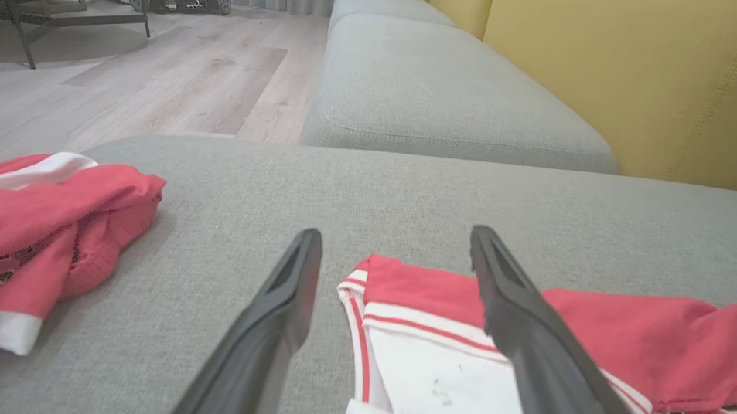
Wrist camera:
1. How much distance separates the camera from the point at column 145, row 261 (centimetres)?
25.9 centimetres
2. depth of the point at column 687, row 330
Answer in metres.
0.216 metres
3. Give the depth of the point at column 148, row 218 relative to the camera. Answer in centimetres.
28.2 centimetres
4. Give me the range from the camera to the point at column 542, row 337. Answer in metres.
0.068 metres
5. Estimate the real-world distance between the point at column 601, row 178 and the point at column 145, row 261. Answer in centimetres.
48.0 centimetres
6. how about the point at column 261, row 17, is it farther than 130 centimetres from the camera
Yes
